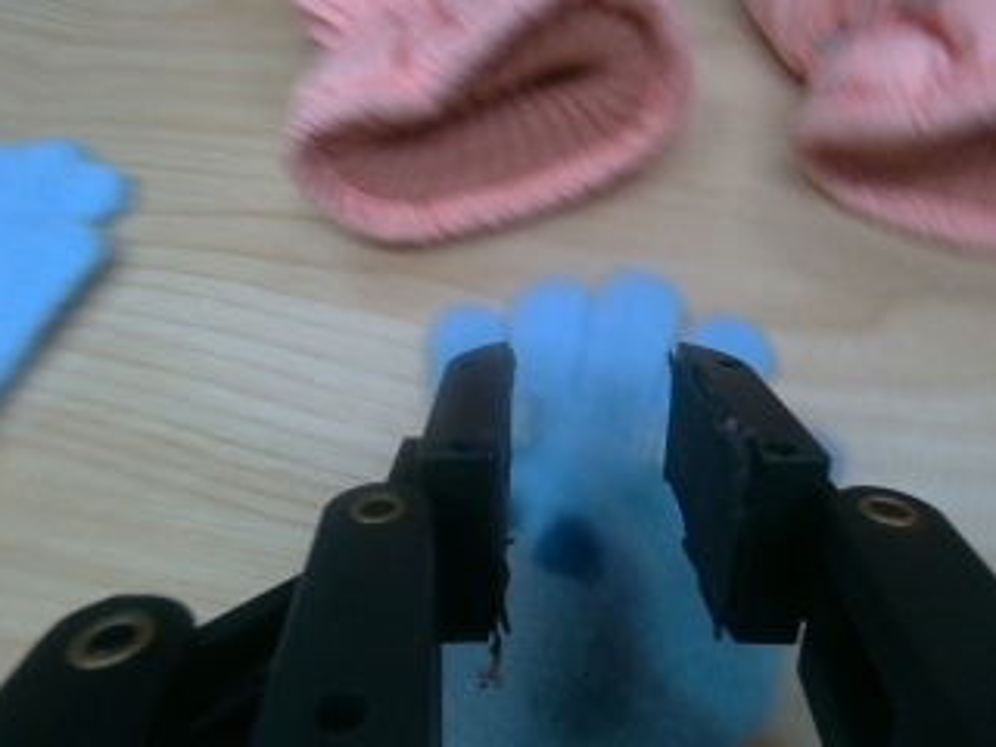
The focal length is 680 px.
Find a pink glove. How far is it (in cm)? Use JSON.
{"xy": [483, 107], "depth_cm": 16.0}
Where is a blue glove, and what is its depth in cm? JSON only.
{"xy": [620, 676], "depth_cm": 12.3}
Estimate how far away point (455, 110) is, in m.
0.16
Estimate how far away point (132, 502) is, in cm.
14.9
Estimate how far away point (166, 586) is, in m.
0.14
